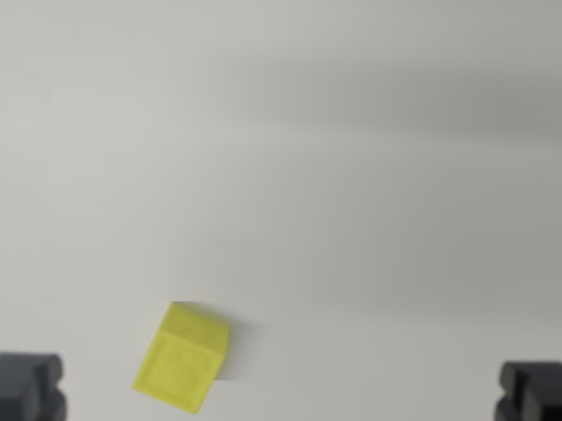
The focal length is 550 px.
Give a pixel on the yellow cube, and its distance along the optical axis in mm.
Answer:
(184, 357), 415 mm

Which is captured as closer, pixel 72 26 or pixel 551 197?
pixel 72 26

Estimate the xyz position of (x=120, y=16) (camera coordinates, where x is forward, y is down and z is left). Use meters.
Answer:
(0.416, -0.143, 0.118)

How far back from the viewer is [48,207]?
1.447ft

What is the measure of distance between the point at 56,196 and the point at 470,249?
336 mm

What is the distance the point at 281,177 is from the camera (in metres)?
0.44

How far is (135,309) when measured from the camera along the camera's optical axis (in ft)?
1.51

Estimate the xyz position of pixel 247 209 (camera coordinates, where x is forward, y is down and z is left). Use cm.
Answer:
(44.4, 0.0, 2.7)

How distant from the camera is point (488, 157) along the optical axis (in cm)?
43.9

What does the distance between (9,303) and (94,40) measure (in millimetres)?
223

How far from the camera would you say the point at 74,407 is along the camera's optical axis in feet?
1.56

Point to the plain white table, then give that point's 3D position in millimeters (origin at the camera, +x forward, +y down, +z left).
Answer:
(365, 159), at (438, -40, -67)

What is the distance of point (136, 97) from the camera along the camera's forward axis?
1.397ft

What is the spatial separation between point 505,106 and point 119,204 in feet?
1.02

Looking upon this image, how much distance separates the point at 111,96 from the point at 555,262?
1.247 feet

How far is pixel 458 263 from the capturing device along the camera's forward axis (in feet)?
1.50

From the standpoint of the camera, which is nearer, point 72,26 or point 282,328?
point 72,26

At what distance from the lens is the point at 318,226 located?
44.8 centimetres
